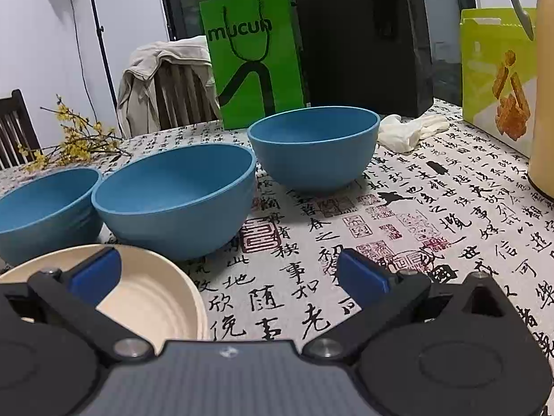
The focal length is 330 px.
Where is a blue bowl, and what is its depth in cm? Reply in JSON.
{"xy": [141, 201], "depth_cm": 34.0}
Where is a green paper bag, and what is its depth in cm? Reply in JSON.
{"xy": [247, 28], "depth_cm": 60.4}
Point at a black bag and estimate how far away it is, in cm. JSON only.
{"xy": [366, 55], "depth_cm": 57.8}
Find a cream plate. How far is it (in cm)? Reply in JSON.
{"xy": [156, 299], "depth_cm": 21.5}
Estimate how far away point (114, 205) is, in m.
0.308
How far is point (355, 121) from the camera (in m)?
0.388
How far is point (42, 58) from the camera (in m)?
1.473
